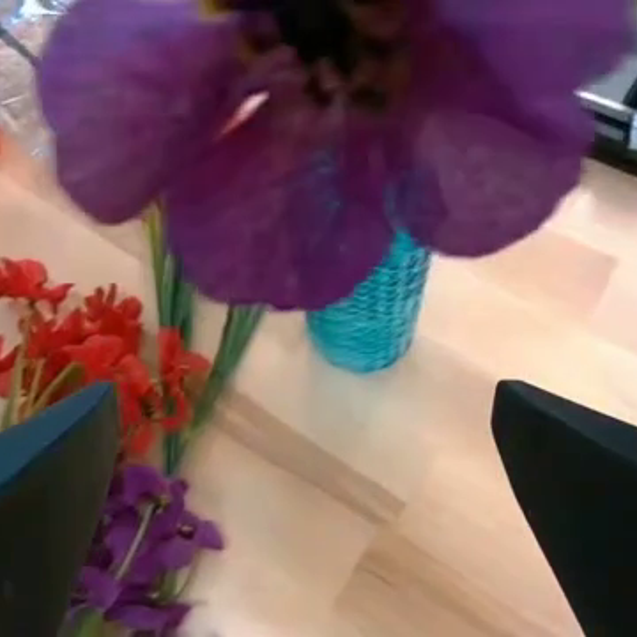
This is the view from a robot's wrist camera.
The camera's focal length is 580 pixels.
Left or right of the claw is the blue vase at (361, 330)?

right

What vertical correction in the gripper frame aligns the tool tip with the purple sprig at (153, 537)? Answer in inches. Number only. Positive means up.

-4.8

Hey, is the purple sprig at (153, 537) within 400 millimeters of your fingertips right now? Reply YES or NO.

YES.

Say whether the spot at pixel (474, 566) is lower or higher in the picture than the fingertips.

Lower.

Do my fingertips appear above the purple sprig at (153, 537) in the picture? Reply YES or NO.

YES.

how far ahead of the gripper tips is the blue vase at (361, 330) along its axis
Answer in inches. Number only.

5.0

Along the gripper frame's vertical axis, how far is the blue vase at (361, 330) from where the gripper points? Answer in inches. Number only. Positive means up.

-1.4

